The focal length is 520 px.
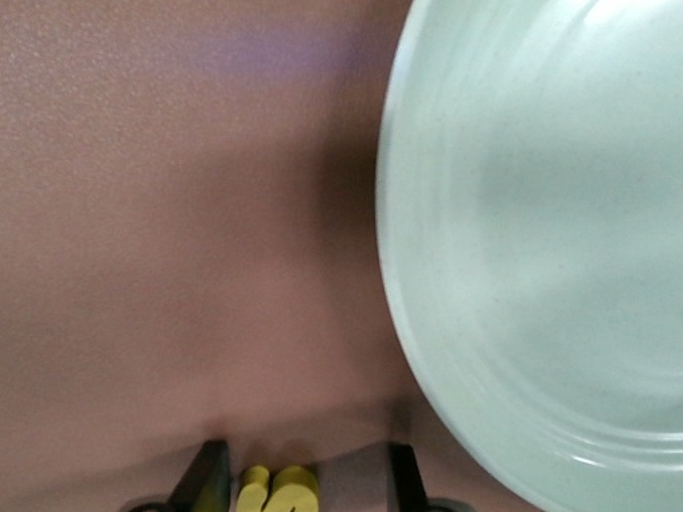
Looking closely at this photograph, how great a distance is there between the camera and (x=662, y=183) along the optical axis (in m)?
0.136

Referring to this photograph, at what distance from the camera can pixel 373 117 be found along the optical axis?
0.434 ft

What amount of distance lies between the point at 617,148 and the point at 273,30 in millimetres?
91

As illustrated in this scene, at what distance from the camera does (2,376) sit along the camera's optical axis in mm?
142

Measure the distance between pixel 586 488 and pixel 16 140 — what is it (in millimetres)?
173

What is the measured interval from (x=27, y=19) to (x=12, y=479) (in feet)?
0.412

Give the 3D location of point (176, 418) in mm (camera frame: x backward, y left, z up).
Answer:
(-148, 48, -47)

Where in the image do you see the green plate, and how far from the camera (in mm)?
(584, 229), 138 mm

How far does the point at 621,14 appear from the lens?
12.6 centimetres

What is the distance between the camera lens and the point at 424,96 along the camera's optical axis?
11.4 cm

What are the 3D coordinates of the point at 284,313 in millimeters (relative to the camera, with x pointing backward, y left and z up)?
(-143, 16, -16)

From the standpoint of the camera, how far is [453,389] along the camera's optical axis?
12.5cm

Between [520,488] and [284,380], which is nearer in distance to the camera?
[520,488]

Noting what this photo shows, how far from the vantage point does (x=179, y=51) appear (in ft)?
0.413

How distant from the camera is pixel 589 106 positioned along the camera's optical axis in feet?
0.429

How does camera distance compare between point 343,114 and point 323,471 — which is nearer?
point 343,114

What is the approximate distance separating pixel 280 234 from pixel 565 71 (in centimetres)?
8.1

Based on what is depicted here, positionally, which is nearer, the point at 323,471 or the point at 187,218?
the point at 187,218
